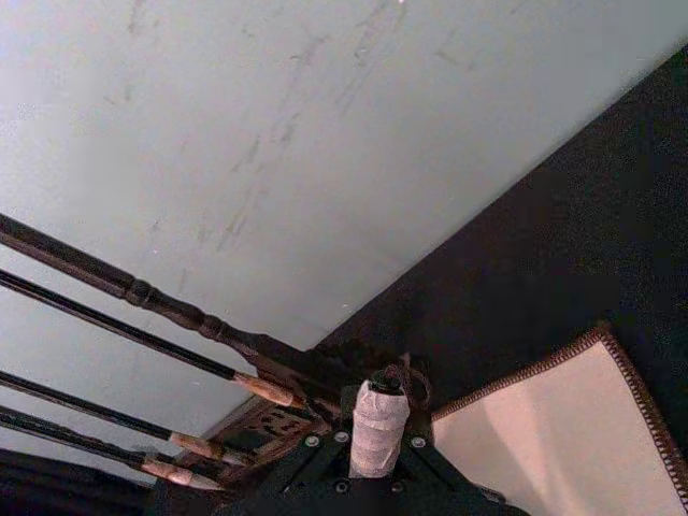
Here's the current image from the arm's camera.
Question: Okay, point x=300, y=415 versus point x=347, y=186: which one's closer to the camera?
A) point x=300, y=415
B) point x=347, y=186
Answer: A) point x=300, y=415

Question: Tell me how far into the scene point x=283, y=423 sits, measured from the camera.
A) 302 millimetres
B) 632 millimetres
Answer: A) 302 millimetres

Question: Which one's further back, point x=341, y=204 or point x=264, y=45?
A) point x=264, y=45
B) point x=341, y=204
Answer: B) point x=341, y=204

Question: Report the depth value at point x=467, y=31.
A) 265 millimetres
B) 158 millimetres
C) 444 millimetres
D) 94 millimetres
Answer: A) 265 millimetres

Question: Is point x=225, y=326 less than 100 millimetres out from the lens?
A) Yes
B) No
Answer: B) No

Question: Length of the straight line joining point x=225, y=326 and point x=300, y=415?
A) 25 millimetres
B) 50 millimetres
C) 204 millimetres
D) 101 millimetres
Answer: D) 101 millimetres

